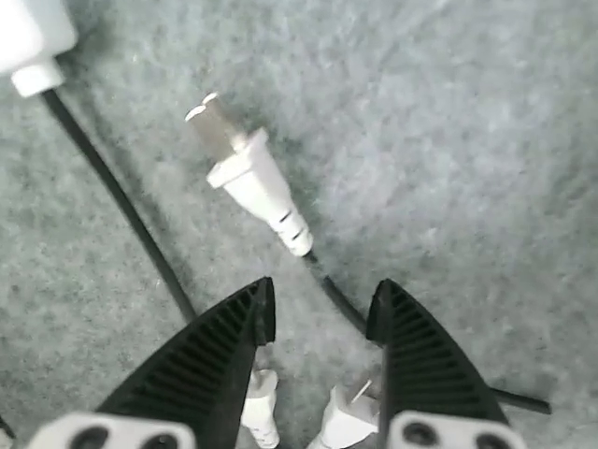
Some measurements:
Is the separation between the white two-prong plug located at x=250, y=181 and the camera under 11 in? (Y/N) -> Y
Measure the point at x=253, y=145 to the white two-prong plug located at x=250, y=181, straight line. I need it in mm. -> Straight line: 11 mm.
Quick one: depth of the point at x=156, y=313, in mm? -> Looks like 170 mm.
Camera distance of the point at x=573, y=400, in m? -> 0.184 m, roughly.
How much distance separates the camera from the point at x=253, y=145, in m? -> I'd say 0.129 m.
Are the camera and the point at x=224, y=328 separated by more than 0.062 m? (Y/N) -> Y
